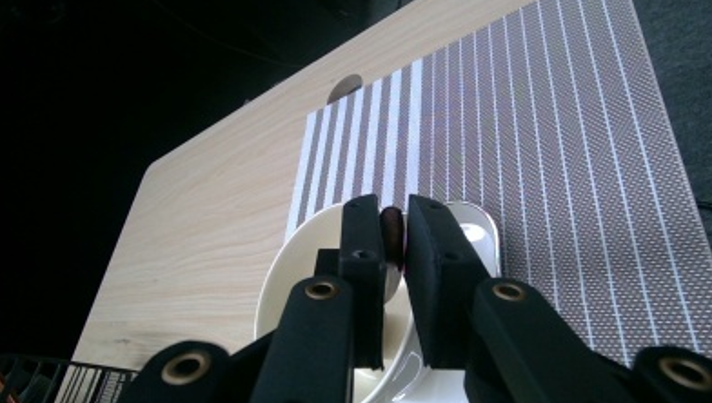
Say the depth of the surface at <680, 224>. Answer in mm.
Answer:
approximately 186mm
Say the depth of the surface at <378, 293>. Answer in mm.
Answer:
approximately 78mm
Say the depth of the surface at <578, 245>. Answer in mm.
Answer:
approximately 211mm
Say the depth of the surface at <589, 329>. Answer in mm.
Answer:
approximately 193mm
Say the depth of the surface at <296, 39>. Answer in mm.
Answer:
approximately 1629mm
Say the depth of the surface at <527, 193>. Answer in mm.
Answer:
approximately 242mm
